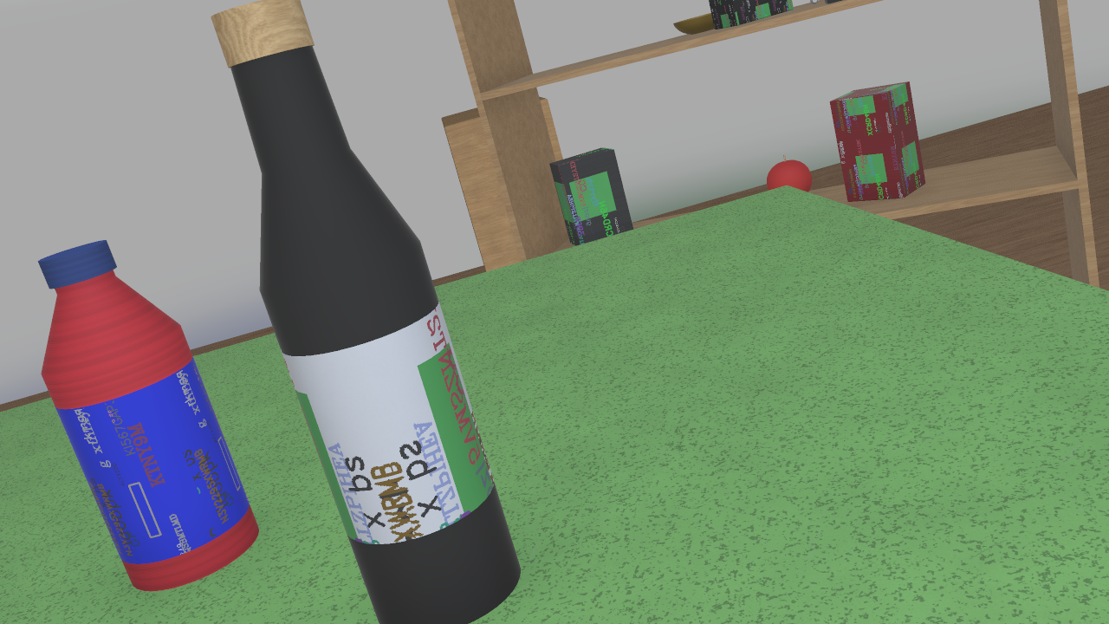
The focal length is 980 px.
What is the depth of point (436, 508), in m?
0.354
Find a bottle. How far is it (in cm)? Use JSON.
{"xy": [366, 342], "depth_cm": 33.5}
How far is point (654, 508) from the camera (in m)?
0.413
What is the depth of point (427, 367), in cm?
34.8
